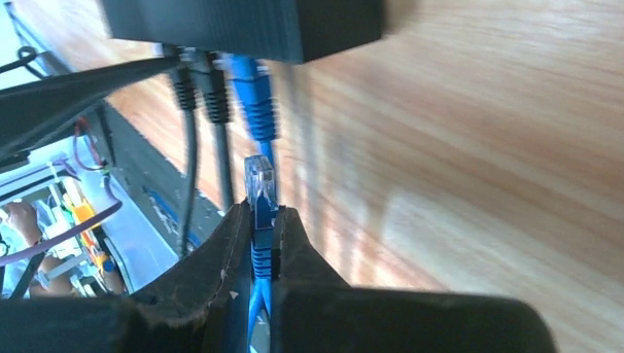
The distance between the lens and the surface at x=114, y=146 is 41.1 centimeters.
Ranking the surface at x=436, y=144 and the surface at x=575, y=143 by depth, the farther comes out as the surface at x=436, y=144.
The z-distance from the camera to the surface at x=361, y=71 is 12.4 centimeters.
Measured in 3D, the distance from the surface at x=114, y=146 to the surface at x=436, y=144 is 37.0 centimeters.
By my estimate, the surface at x=553, y=59 is 8.5 centimeters from the camera.
